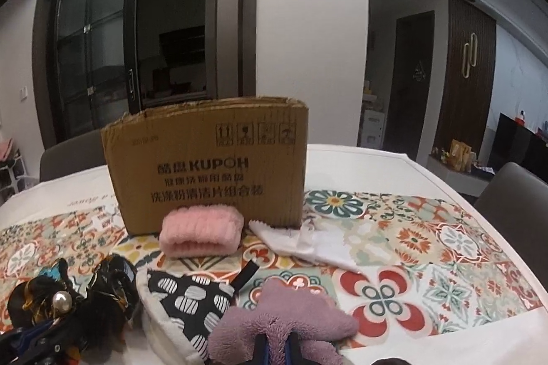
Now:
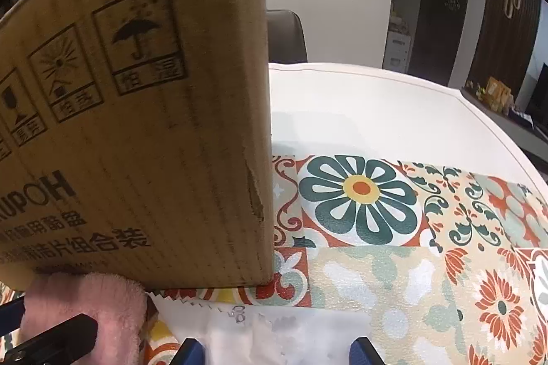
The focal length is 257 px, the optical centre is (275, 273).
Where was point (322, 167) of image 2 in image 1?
[315, 194]
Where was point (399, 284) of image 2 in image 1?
[354, 229]
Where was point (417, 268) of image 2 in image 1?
[362, 225]
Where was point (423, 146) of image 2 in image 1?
[372, 185]
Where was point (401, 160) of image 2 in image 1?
[356, 191]
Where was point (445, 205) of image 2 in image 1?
[379, 207]
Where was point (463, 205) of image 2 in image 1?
[390, 207]
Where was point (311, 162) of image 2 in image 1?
[310, 192]
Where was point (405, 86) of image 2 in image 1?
[364, 156]
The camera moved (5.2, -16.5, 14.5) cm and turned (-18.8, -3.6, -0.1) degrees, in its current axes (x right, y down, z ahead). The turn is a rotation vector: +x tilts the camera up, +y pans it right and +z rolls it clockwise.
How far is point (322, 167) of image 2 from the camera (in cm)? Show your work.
Match in image 1: (315, 194)
Lens distortion: too large to triangulate
Depth ~ 18.5 cm
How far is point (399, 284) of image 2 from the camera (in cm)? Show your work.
Match in image 1: (354, 229)
Lens distortion: too large to triangulate
Depth ~ 13.7 cm
